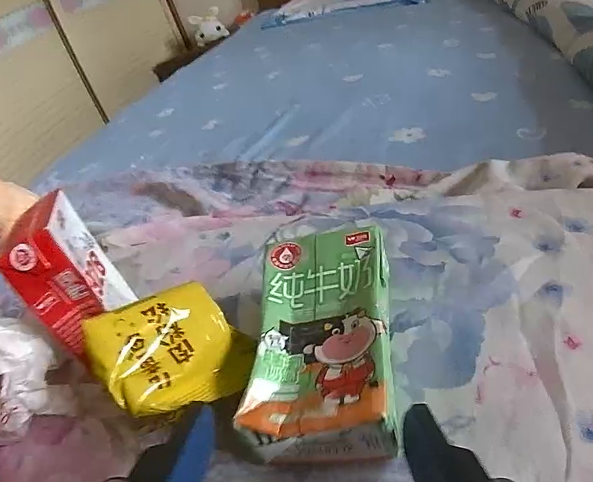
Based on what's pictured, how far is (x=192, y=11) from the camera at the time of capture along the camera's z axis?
2096 millimetres

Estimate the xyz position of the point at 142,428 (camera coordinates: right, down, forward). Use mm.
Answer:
(-67, 78, 152)

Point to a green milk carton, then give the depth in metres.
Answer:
[329, 354], 0.123 metres

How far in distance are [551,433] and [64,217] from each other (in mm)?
212

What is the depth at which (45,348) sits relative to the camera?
16.0 cm

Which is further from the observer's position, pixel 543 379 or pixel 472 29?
pixel 472 29

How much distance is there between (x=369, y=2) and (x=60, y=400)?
1.64m

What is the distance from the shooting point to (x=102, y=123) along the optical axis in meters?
1.77

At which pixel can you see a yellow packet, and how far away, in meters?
[158, 347], 0.126 meters

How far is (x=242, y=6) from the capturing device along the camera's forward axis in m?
2.00

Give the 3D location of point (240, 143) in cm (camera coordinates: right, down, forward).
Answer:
(-8.2, -14.5, 58.4)

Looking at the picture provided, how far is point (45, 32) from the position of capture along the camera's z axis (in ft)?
4.60

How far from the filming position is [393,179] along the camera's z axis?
35.9cm

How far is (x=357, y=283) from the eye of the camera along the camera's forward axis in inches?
5.55

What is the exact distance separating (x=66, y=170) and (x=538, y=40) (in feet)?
3.47

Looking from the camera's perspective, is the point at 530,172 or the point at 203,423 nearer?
the point at 203,423

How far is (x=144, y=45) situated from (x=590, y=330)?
2.38 meters

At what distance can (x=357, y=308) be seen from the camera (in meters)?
0.13

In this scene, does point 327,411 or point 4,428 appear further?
point 4,428
